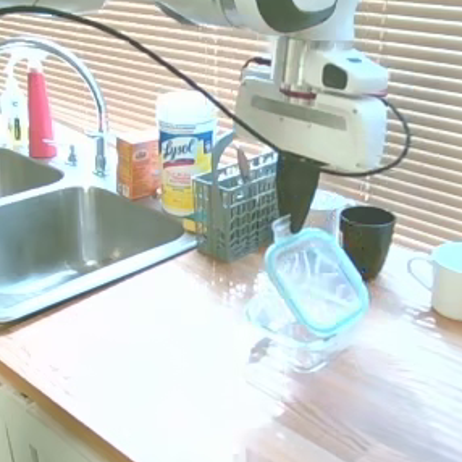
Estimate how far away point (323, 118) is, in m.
0.678
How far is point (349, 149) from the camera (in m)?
0.661
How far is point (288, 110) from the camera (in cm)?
71.1
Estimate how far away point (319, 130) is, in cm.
68.3
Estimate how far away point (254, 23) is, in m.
0.585
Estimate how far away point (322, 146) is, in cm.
68.6
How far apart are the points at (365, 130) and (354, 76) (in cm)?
5.3
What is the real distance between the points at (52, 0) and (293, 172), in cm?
37.9
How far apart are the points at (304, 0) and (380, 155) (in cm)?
17.8
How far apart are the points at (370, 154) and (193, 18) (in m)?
0.227
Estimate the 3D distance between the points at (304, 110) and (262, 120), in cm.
6.4
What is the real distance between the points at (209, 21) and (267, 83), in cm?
11.3
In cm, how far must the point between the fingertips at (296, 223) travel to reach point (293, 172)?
6.7
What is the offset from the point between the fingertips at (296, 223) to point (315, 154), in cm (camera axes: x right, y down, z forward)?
1.4, -6.8, -7.2
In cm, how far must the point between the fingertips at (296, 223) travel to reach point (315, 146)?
11.0
